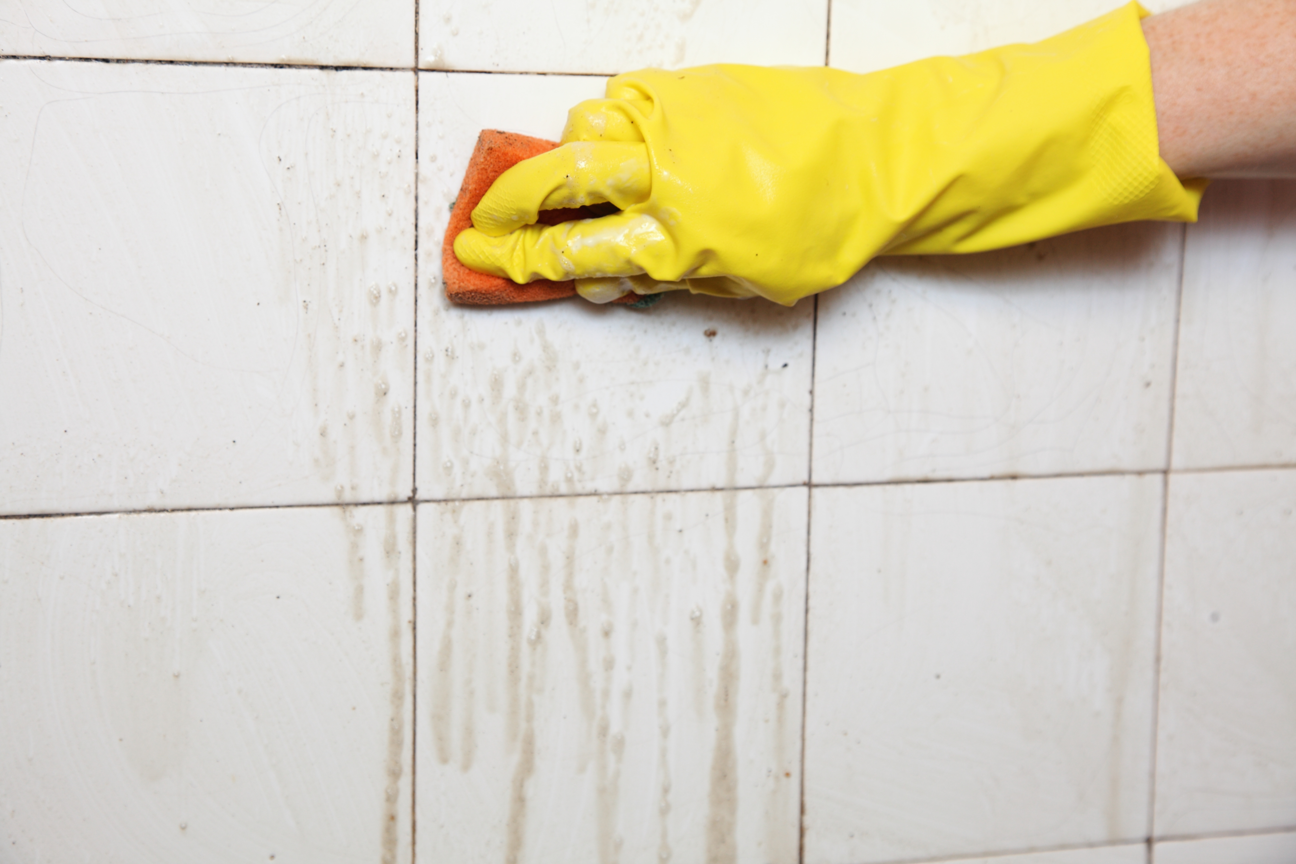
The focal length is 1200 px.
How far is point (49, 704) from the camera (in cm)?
45.4
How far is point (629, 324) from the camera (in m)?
0.473
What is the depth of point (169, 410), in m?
0.453
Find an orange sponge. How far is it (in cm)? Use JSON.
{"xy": [469, 194], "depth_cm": 44.6}
